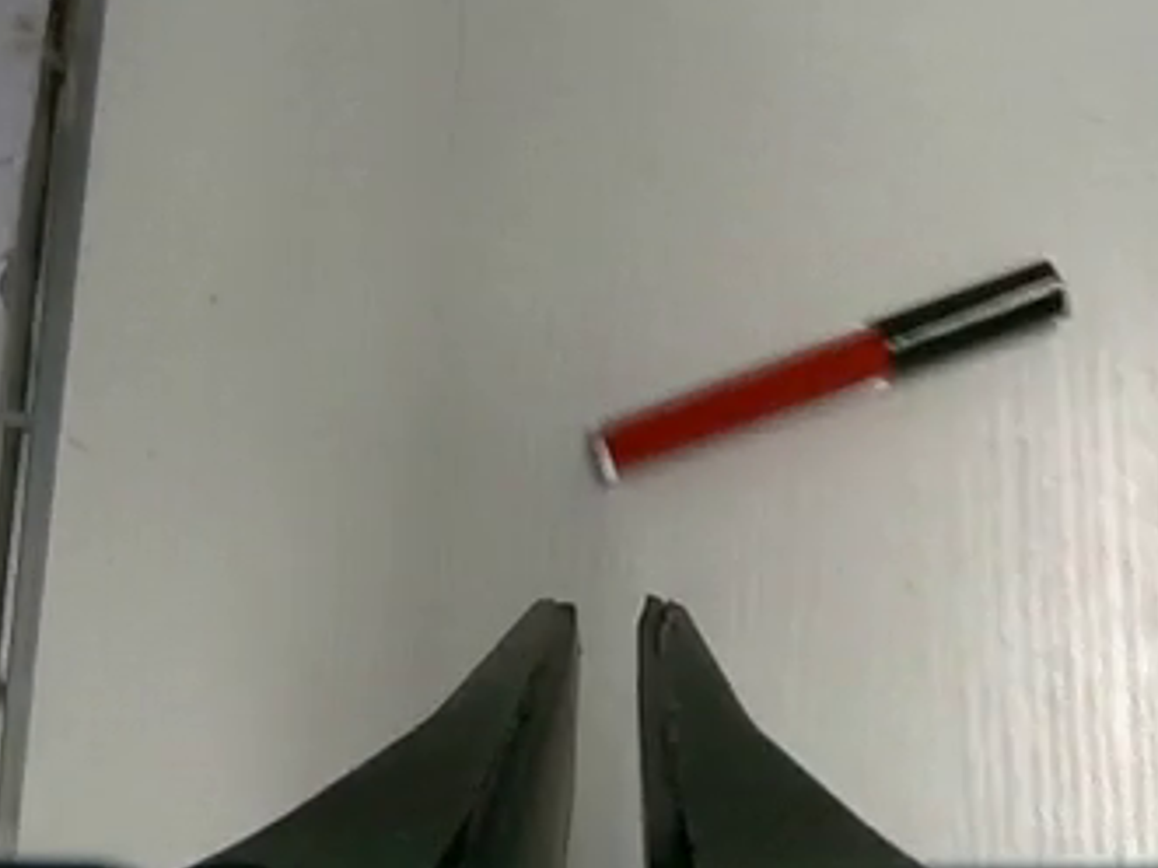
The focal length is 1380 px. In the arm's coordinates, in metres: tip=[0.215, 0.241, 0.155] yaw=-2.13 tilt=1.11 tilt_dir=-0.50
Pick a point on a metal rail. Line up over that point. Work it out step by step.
Metal rail: pixel (33, 323)
Going straight down, the gripper lands at: (718, 709)
Offset right in the picture ≈ -0.164 m
Offset up in the picture ≈ 0.091 m
Picture right, in the arm's axes = (cos(yaw), sin(yaw)) = (cos(-2.13), sin(-2.13)) = (-0.531, -0.848)
Picture up, in the arm's axes = (-sin(yaw), cos(yaw)) = (0.848, -0.531)
Move = offset right × picture right + offset up × picture up = -0.164 × (-0.531, -0.848) + 0.091 × (0.848, -0.531) = (0.164, 0.091) m
New position = tip + move = (0.215, 0.241) + (0.164, 0.091) = (0.379, 0.332) m
Length of the move = √(0.164² + 0.091²) = 0.188 m
Already lined up (within 0.02 m)? 0.188 ≥ 0.02, so no
